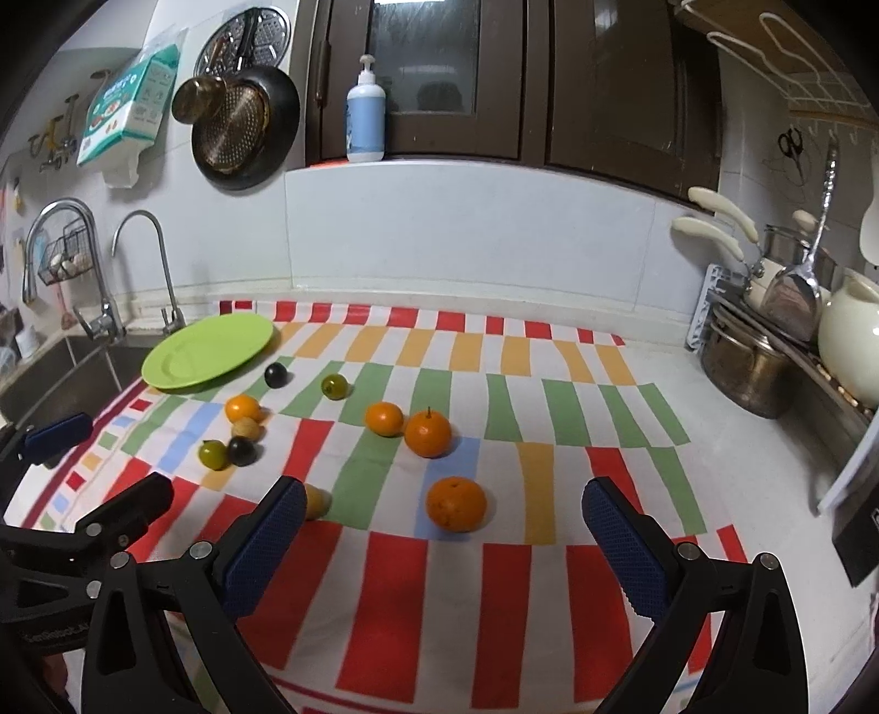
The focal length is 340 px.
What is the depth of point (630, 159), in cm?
42.1
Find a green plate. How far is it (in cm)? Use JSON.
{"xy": [215, 345], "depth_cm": 42.5}
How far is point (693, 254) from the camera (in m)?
0.434
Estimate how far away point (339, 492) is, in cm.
24.4
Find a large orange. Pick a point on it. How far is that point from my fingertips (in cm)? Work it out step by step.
Where the fingertips would meet: pixel (447, 471), depth ≈ 12.9 cm
Large orange: pixel (456, 504), depth ≈ 20.7 cm
Ahead = object depth - fingertip depth = 20.7 - 12.9 = 7.8 cm
Right of the fingertips ≈ 0.6 cm
Down from the fingertips ≈ 4.5 cm
Total distance = √(ahead² + right² + down²) = √(7.8² + 0.6² + 4.5²) = 9.0 cm
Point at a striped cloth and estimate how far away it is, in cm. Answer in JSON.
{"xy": [383, 611], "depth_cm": 16.8}
